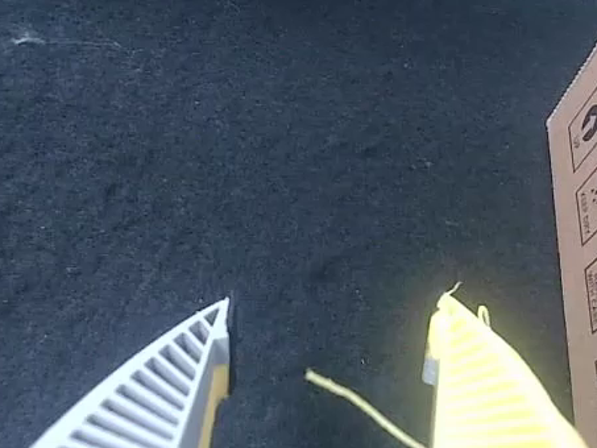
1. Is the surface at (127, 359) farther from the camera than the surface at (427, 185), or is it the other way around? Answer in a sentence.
That would be the surface at (427, 185).
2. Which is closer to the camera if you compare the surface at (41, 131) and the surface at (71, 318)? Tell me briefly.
Going with the surface at (71, 318).
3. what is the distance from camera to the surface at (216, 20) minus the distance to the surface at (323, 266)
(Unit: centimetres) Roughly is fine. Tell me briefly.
Roughly 7 centimetres farther from the camera.
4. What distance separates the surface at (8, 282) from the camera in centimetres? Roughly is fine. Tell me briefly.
18 centimetres.
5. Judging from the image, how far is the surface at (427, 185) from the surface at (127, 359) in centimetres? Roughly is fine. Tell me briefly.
roughly 12 centimetres
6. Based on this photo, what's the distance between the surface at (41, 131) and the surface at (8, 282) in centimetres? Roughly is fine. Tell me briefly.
Around 6 centimetres.
